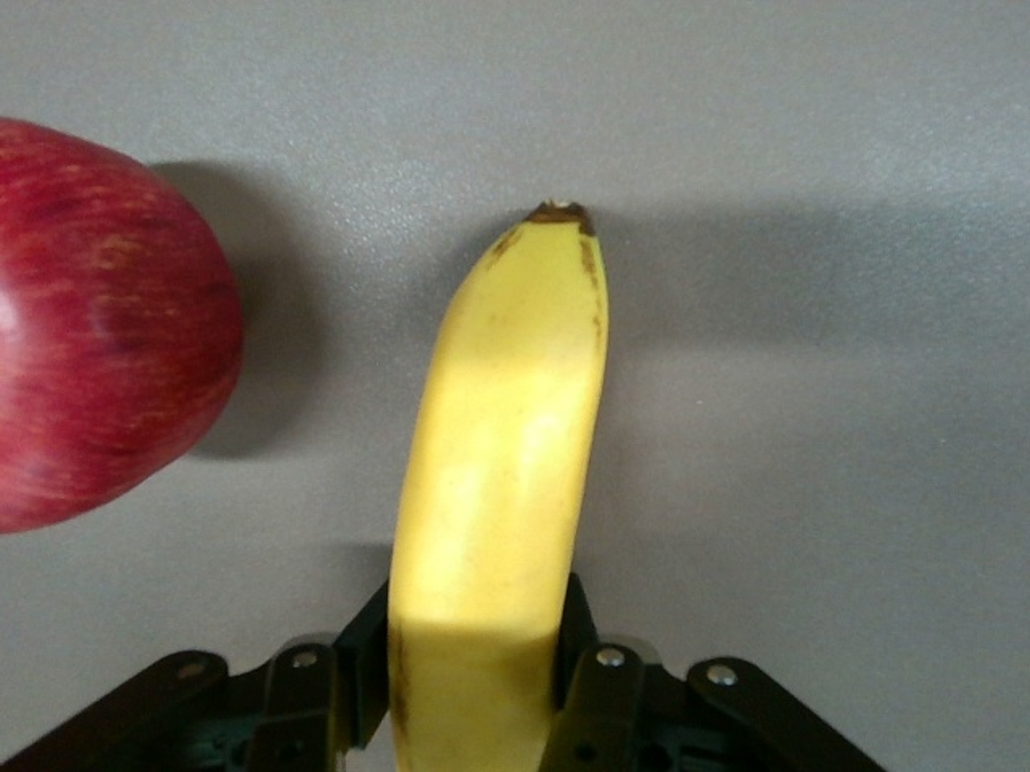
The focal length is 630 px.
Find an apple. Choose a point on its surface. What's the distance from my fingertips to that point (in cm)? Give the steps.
Where the fingertips would meet: pixel (480, 628), depth ≈ 16.4 cm
Apple: pixel (97, 322), depth ≈ 9.5 cm
Ahead = object depth - fingertip depth = 9.5 - 16.4 = -6.9 cm
Right of the fingertips ≈ -5.5 cm
Down from the fingertips ≈ -7.3 cm
Total distance = √(ahead² + right² + down²) = √((-6.9)² + (-5.5)² + (-7.3)²) = 11.5 cm
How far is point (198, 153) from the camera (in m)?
0.14
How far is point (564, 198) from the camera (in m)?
0.14
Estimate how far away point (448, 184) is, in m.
0.14
